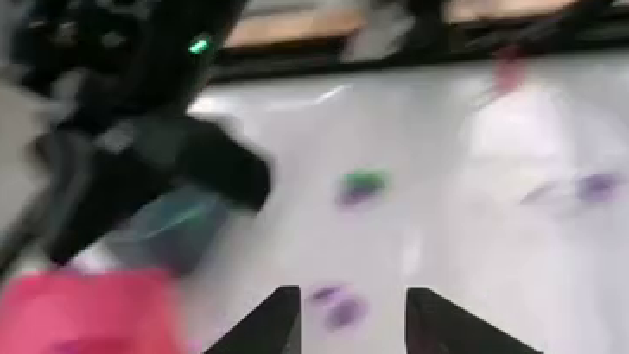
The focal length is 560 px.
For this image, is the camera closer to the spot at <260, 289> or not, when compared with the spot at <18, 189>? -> yes
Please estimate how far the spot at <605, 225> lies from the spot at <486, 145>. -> 12.8 centimeters
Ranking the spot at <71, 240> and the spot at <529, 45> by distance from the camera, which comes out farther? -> the spot at <529, 45>
